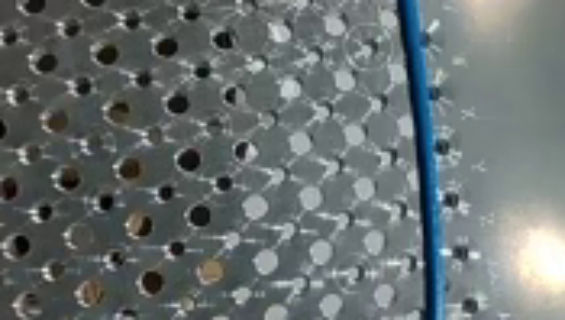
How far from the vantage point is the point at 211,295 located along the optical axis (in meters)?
0.347

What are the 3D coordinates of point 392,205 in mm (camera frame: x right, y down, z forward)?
(40, 16, 354)

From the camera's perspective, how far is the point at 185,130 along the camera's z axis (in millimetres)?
351

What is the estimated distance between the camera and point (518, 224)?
35.4 cm

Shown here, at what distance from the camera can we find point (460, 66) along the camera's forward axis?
1.172 ft

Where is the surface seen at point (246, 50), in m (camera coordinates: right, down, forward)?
(-0.012, -0.038, 0.354)

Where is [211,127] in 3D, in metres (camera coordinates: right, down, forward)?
(-0.024, -0.011, 0.353)

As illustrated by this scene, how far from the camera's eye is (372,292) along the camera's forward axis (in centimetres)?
35.0

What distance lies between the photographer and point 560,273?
0.353 metres

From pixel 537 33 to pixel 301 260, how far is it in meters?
0.122

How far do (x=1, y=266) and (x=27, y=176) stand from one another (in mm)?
32

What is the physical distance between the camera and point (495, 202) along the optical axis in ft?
1.162

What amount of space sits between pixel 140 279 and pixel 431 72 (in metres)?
0.127

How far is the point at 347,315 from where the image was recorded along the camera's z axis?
0.348 metres

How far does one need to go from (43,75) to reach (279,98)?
3.08 inches

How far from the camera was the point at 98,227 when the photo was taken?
347mm

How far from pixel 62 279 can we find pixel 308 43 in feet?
0.386

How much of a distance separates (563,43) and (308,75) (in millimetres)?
97
